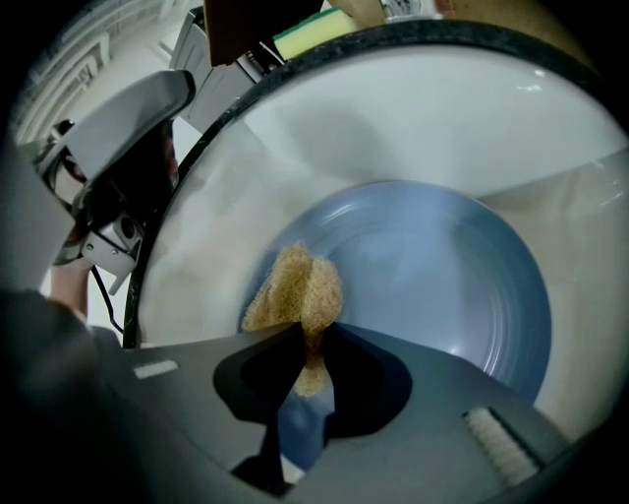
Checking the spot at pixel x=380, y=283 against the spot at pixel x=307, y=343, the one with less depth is the spot at pixel x=307, y=343.
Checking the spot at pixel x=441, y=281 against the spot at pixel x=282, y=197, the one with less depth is the spot at pixel x=441, y=281.
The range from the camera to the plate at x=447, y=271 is 10.9 cm.
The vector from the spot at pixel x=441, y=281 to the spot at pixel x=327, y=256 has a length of 11.4 cm.
